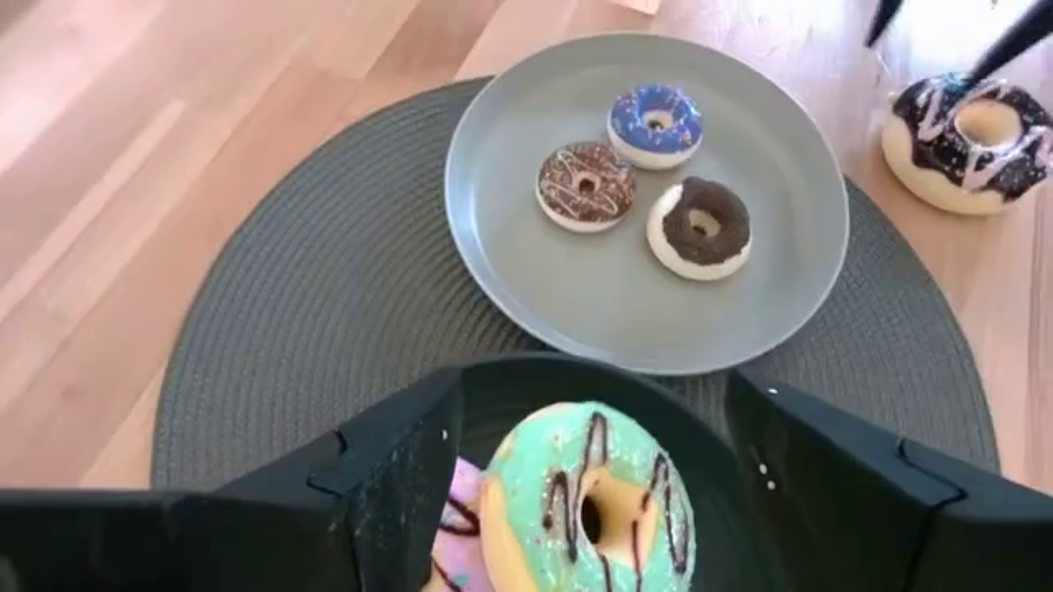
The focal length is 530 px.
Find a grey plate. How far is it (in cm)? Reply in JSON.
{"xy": [774, 280], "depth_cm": 26.0}
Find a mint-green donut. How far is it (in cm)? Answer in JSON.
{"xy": [588, 497], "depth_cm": 18.3}
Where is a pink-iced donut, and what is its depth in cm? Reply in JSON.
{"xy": [463, 500], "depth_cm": 18.9}
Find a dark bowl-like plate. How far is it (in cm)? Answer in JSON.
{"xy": [543, 382], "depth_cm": 22.7}
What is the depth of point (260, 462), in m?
0.23
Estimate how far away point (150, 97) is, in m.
0.30
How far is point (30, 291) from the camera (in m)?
0.25
